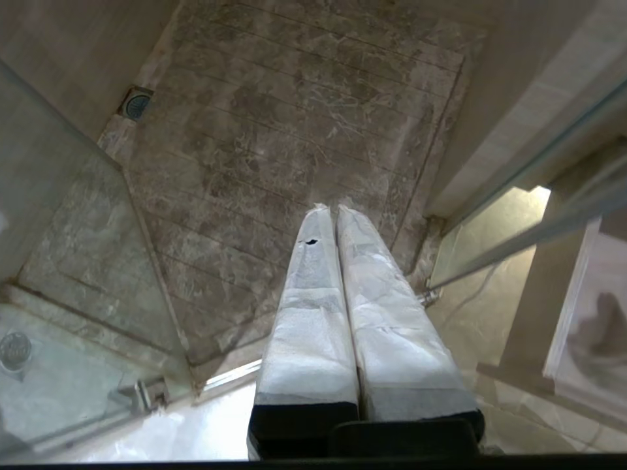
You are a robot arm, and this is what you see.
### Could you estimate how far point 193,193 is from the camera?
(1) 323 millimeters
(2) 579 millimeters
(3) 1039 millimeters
(3) 1039 millimeters

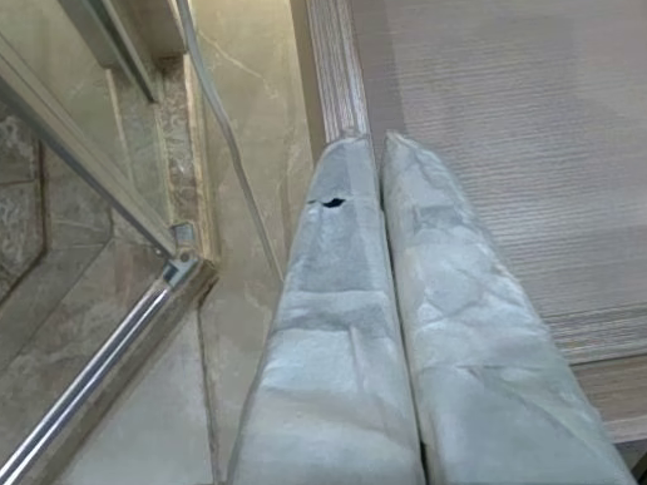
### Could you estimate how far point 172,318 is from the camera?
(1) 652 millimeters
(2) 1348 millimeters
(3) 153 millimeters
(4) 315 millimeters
(1) 652 millimeters

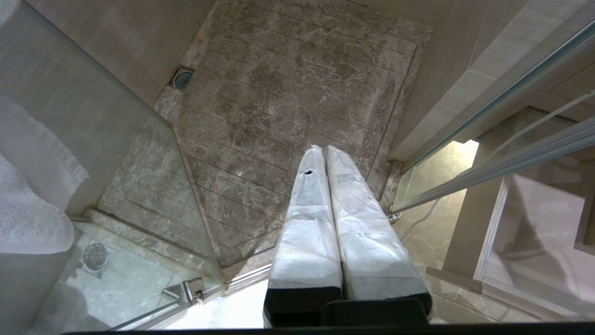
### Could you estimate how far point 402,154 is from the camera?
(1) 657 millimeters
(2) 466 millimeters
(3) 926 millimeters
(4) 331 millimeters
(3) 926 millimeters

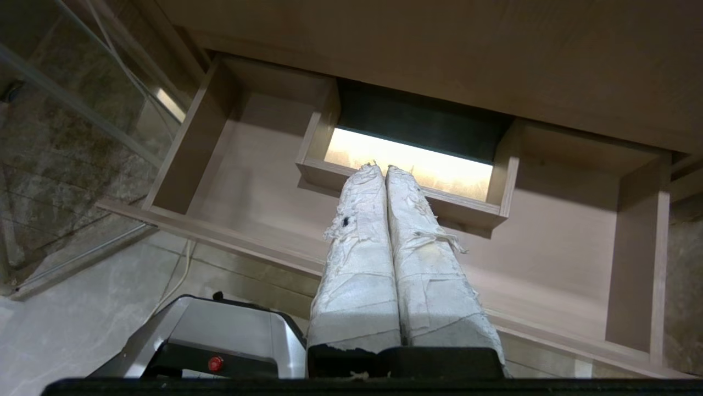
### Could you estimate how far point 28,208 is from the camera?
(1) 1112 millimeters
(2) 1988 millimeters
(1) 1112 millimeters

